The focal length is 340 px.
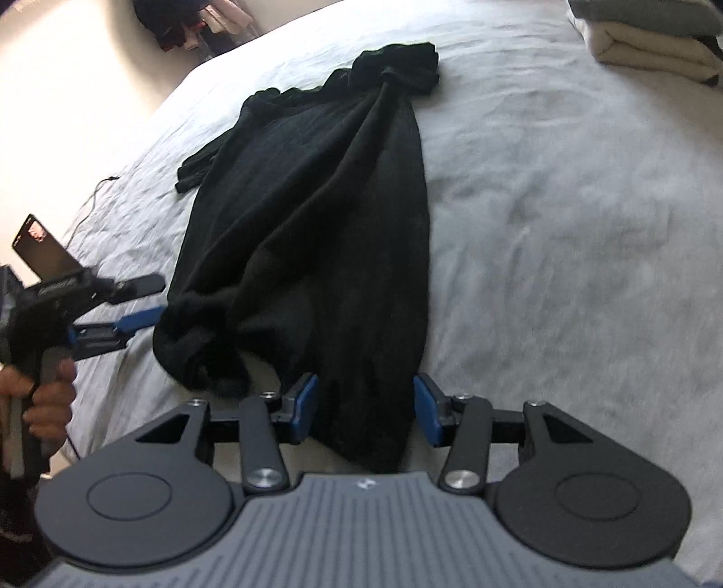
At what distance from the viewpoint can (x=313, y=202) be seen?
0.739 ft

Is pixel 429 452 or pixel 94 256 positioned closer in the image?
pixel 429 452

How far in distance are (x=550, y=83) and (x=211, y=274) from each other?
34.9 cm

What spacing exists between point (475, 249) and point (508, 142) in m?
0.105

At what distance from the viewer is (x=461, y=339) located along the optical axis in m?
0.159

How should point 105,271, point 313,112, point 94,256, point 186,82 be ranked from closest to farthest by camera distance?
point 313,112 → point 105,271 → point 94,256 → point 186,82

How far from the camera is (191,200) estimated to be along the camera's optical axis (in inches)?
15.15

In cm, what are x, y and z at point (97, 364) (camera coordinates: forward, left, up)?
(30.3, 31.9, -7.7)

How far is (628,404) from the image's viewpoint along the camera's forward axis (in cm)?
10.9

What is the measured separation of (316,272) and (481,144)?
15.5 cm

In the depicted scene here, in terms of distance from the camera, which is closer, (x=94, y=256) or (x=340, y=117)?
(x=340, y=117)

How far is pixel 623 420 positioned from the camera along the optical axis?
107mm

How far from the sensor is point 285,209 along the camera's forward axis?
25.9 centimetres

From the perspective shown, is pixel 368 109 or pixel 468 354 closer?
pixel 468 354

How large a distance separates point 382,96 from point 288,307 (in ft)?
0.746

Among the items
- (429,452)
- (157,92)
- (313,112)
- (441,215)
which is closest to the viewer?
(429,452)

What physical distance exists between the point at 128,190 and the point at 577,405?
85.7 cm

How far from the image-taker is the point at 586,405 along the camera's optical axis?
118 mm

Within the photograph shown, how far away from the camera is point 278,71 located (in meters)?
0.572

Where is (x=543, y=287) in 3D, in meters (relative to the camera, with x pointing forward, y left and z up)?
(0.152, -0.090, 0.006)

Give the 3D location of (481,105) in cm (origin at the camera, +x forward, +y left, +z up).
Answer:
(25.0, -10.4, 17.3)

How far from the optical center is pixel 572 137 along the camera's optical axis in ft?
0.634

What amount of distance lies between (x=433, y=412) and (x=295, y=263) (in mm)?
150
